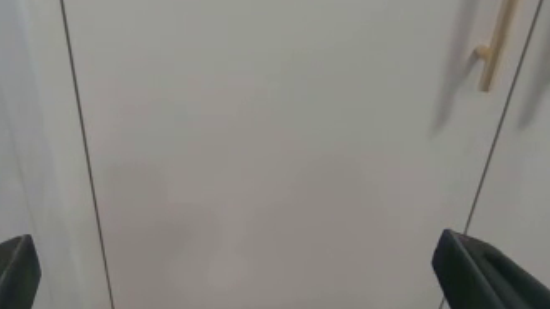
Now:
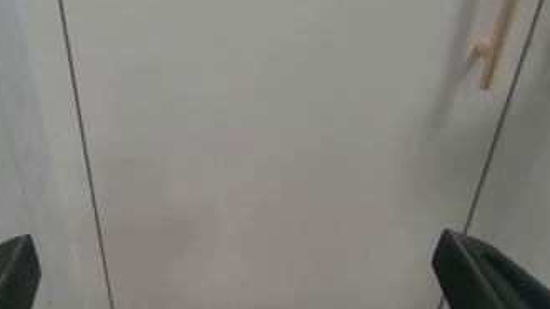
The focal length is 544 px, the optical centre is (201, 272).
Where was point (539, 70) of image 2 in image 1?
[538, 72]
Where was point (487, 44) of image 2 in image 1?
[487, 46]
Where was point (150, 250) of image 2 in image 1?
[150, 251]
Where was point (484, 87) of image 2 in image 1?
[483, 89]
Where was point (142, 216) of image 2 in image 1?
[142, 218]
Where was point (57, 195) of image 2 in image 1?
[57, 196]
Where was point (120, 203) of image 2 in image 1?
[120, 204]
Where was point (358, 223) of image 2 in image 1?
[358, 224]
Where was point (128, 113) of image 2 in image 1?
[129, 115]
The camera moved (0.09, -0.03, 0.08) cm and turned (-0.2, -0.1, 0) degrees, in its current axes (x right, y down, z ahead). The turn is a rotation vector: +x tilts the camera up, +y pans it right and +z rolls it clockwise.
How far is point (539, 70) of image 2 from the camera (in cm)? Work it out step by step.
In image 1: (538, 72)
Lens distortion: small
Corrected for the turn = (538, 72) rotated by (0.2, 0.1, 0) degrees = (540, 70)
Disparity in x = 540 − 539 = 1 px, too small to triangulate
Estimated depth ≈ 47.2 cm
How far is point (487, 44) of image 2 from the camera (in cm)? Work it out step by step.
In image 1: (487, 46)
Lens distortion: small
Corrected for the turn = (487, 46) rotated by (0.2, 0.1, 0) degrees = (489, 44)
Disparity in x = 489 − 487 = 2 px, too small to triangulate
Estimated depth ≈ 45.9 cm
